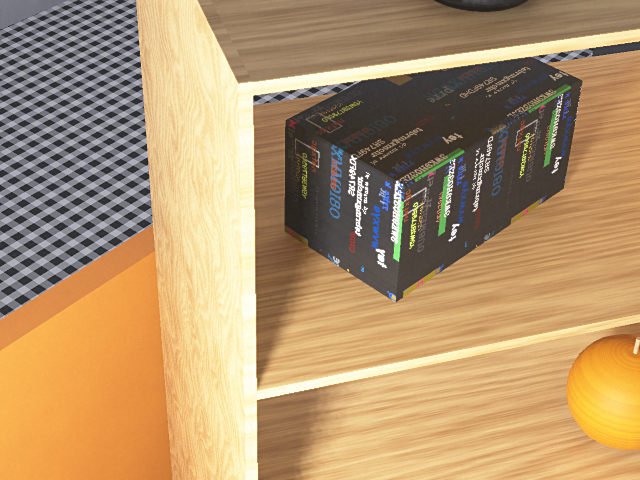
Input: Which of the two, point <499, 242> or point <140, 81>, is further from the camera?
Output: point <140, 81>
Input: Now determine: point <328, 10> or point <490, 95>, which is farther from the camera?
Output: point <490, 95>
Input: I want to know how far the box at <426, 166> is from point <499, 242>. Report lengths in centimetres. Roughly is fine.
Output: around 8 cm
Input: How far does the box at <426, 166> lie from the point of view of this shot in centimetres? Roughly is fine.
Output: around 54 cm
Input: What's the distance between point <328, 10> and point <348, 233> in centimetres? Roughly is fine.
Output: around 13 cm
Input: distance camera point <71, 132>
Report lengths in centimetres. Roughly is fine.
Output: around 249 cm
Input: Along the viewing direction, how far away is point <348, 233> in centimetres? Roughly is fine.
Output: around 57 cm
